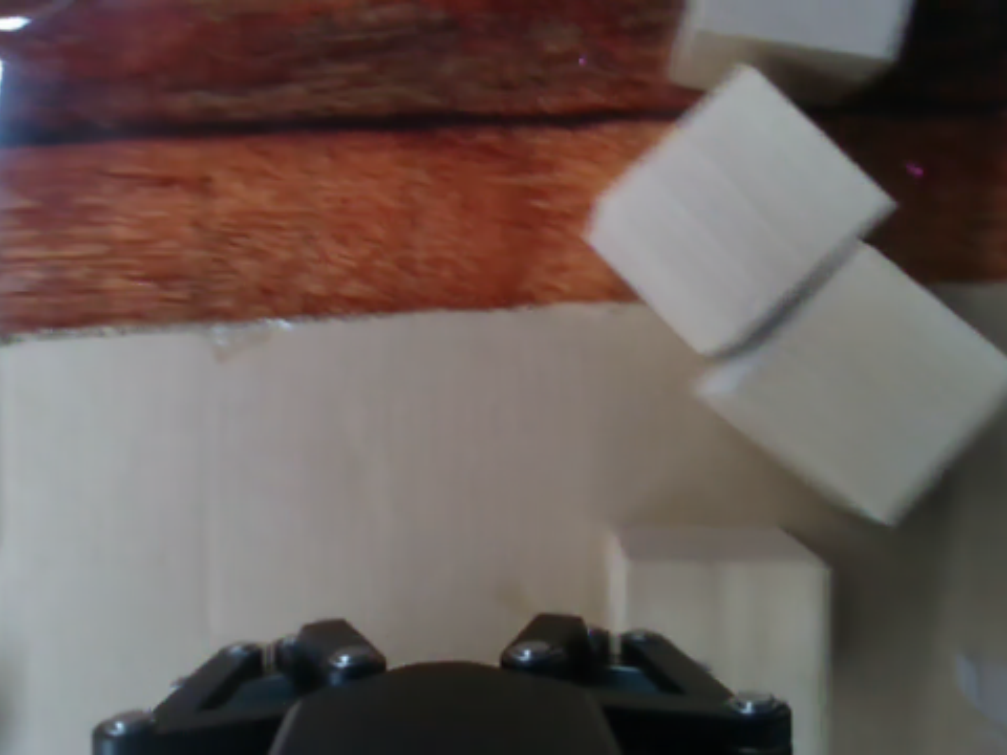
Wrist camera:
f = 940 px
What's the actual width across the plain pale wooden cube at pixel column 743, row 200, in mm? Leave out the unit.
75
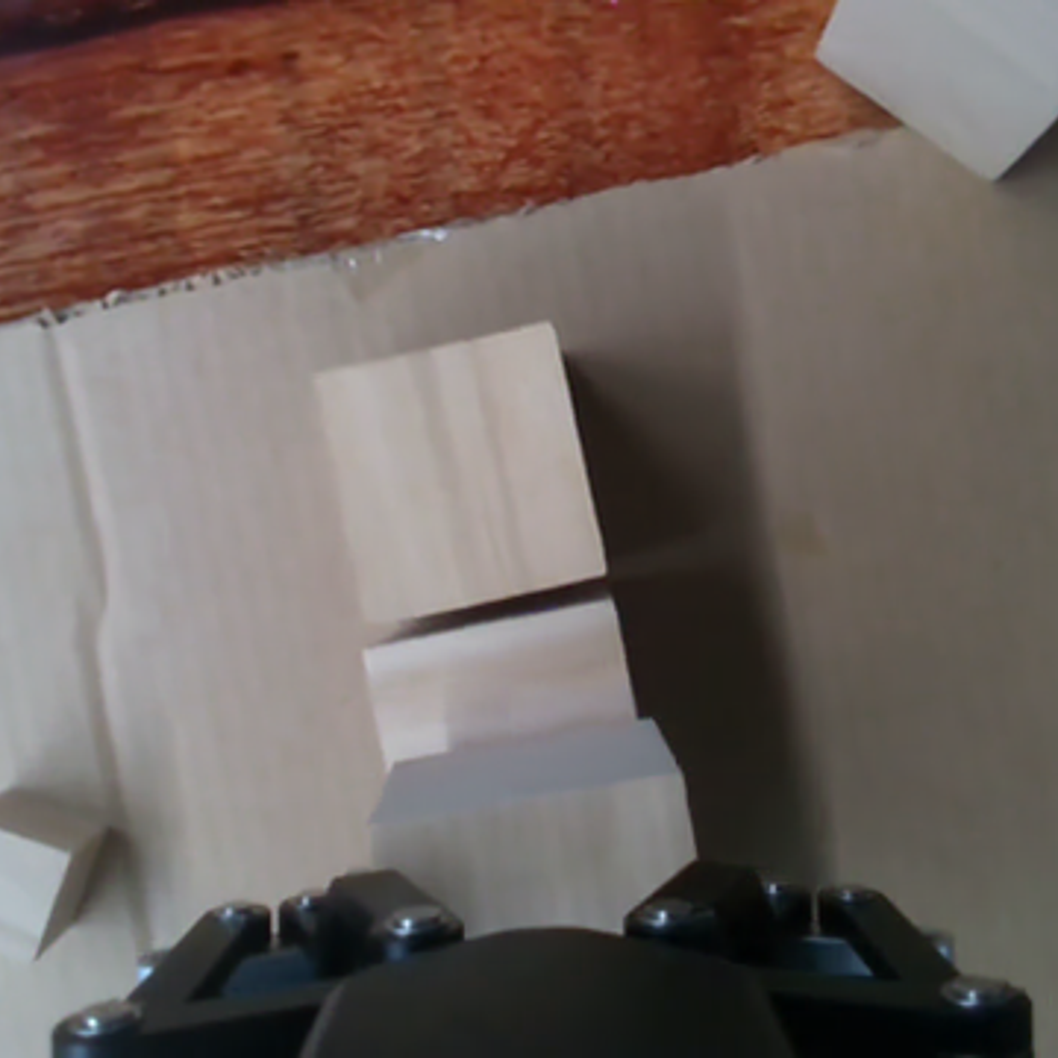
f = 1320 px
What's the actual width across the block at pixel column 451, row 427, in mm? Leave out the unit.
57
